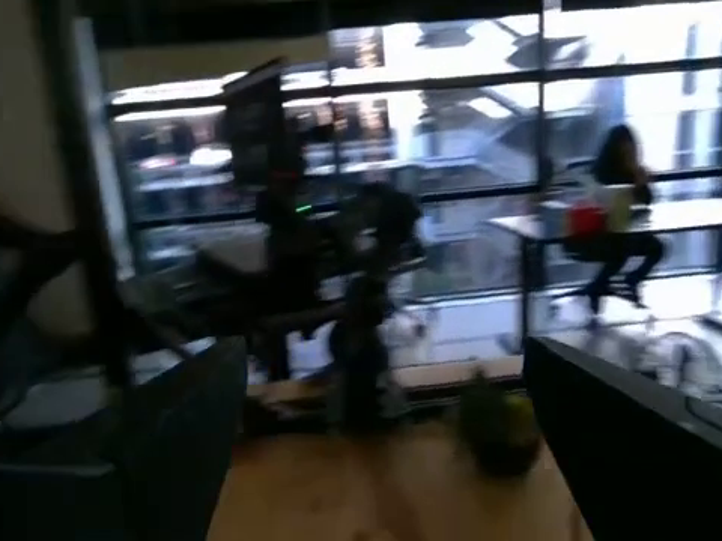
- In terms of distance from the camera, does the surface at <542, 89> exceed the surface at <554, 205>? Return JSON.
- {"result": true}
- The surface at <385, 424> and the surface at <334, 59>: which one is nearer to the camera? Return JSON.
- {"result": "surface at <385, 424>"}
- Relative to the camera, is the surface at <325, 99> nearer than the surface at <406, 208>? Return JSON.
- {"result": false}
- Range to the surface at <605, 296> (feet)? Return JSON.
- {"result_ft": 10.4}
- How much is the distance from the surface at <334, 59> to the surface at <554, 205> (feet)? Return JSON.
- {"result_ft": 5.6}
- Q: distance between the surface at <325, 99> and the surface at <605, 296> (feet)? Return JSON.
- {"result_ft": 7.3}
